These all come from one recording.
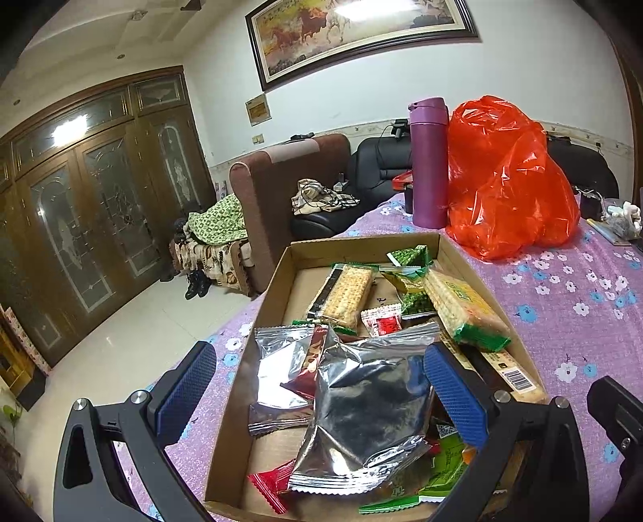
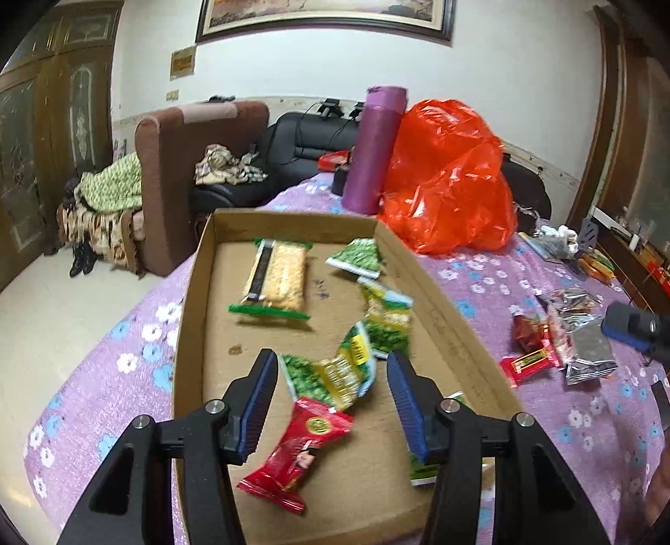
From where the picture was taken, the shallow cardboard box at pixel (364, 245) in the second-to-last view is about 313 millimeters away.
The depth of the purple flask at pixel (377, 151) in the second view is 377 millimeters.
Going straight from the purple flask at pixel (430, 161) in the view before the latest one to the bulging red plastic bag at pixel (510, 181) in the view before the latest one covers 139 millimeters.
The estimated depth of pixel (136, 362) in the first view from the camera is 1351 millimeters.
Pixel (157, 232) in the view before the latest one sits 2459 millimeters from the camera.
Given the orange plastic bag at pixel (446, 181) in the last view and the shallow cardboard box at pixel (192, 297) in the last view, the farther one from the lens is the orange plastic bag.
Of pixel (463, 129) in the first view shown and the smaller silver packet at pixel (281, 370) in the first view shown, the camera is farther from pixel (463, 129) in the first view shown.
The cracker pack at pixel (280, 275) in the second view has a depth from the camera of 223 millimeters.
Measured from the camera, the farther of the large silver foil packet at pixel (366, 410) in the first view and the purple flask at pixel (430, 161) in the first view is the purple flask.
